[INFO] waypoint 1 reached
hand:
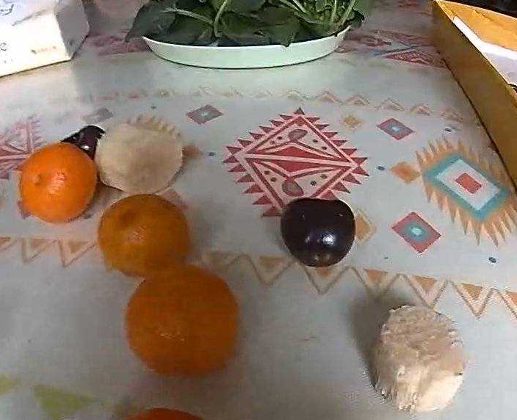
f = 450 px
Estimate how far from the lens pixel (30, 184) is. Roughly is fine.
18 centimetres
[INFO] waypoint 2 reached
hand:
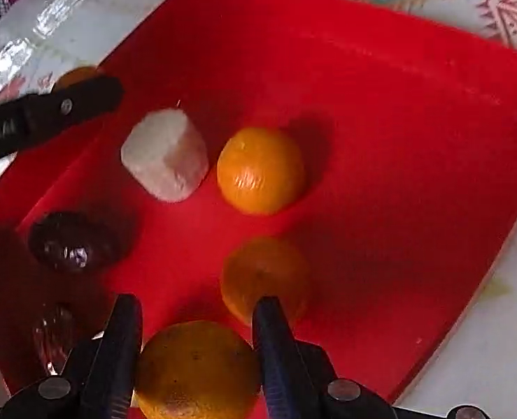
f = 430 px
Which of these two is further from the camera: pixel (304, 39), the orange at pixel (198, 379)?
Pixel (304, 39)
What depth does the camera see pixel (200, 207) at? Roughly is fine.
20 centimetres
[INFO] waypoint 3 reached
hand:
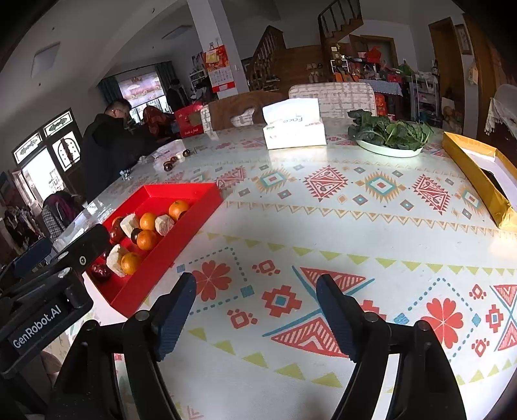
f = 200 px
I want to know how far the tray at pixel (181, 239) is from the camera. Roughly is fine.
25 centimetres
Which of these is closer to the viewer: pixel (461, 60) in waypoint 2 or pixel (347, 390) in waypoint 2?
Pixel (347, 390) in waypoint 2
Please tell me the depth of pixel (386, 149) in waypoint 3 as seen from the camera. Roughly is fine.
30 centimetres
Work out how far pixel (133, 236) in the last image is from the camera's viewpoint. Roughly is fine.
28 centimetres
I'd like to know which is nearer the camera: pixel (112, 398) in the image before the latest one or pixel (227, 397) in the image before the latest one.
Pixel (112, 398) in the image before the latest one
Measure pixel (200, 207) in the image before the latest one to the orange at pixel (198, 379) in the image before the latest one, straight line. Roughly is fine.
11 centimetres
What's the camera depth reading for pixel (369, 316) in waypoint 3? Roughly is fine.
7 centimetres
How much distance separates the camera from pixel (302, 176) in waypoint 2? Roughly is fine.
17 centimetres
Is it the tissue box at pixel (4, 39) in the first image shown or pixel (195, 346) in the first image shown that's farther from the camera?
The tissue box at pixel (4, 39) in the first image shown
